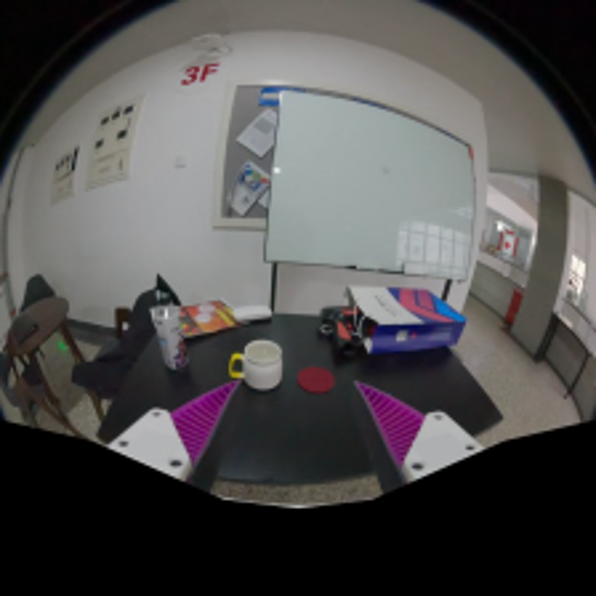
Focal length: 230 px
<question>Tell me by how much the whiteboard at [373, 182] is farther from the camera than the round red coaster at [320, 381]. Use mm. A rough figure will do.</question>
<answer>The additional distance from the camera to the whiteboard at [373, 182], beyond the round red coaster at [320, 381], is 438 mm.</answer>
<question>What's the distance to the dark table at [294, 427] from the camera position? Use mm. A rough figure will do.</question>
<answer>Measured from the camera, the dark table at [294, 427] is 408 mm away.</answer>
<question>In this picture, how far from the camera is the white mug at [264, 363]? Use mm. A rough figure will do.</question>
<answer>The picture puts the white mug at [264, 363] at a depth of 456 mm.</answer>
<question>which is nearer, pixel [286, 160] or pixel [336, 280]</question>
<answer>Comparing pixel [286, 160] with pixel [336, 280], the nearer to the camera is pixel [286, 160].</answer>
